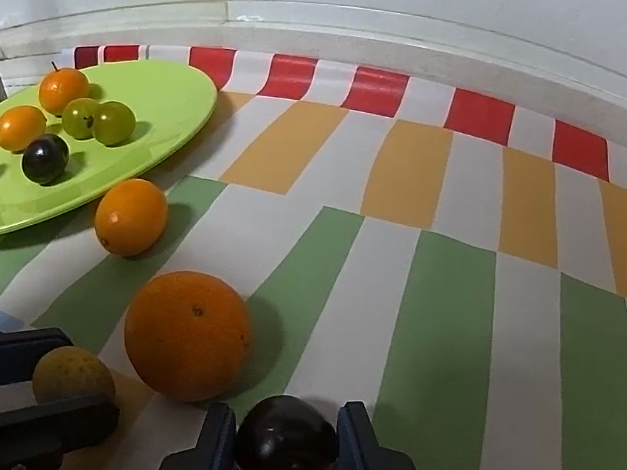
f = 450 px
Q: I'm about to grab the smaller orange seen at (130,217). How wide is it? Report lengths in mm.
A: about 34 mm
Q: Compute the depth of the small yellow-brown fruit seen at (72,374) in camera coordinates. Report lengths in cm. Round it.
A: about 13 cm
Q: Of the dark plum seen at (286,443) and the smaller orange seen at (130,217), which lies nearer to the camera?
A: the dark plum
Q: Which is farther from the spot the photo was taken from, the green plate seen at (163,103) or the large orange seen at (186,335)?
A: the green plate
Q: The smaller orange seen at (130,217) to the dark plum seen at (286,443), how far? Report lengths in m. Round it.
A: about 0.11 m
